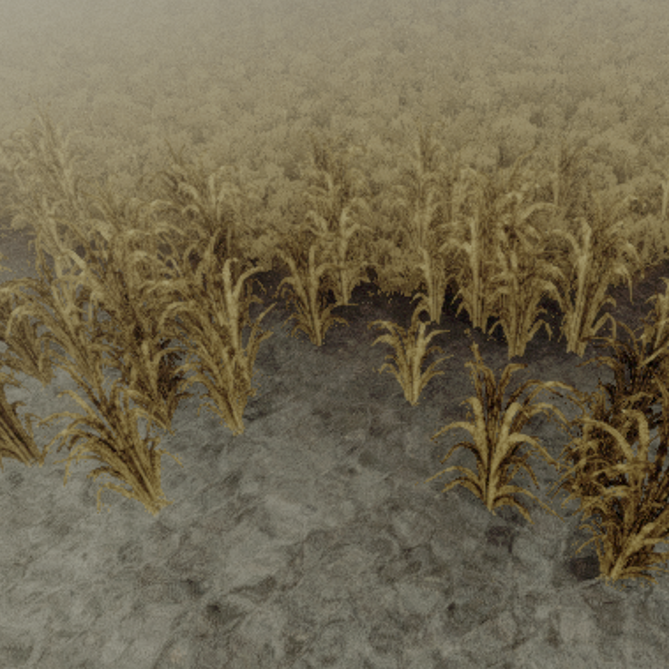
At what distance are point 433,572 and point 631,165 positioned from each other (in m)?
7.03

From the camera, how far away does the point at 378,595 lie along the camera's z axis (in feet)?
15.4

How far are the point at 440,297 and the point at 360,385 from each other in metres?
1.35

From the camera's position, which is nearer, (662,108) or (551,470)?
(551,470)

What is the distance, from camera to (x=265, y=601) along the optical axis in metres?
4.80

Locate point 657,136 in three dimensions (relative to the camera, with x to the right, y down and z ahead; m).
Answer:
(5.57, -3.41, 9.08)

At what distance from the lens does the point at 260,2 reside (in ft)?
67.3

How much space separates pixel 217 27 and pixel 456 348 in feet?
51.5

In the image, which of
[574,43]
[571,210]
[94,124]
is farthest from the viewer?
[574,43]

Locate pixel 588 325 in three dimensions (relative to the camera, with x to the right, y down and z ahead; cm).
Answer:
(268, -11, 580)

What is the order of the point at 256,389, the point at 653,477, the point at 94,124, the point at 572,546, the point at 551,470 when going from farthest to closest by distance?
the point at 94,124, the point at 256,389, the point at 551,470, the point at 572,546, the point at 653,477

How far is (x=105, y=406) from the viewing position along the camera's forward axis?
4.63m

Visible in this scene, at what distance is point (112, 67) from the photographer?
14811 millimetres

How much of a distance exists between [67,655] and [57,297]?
3.05m

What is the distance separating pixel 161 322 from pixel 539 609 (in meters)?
3.96

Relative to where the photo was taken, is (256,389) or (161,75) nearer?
(256,389)

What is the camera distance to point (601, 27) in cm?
1394

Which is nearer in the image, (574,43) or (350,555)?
(350,555)

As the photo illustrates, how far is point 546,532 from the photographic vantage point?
16.0ft

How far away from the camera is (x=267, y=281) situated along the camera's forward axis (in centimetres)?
779

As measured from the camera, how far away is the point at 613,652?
166 inches

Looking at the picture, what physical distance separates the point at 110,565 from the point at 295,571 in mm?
1606

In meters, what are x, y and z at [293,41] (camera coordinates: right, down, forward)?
(-1.17, -8.60, 15.75)
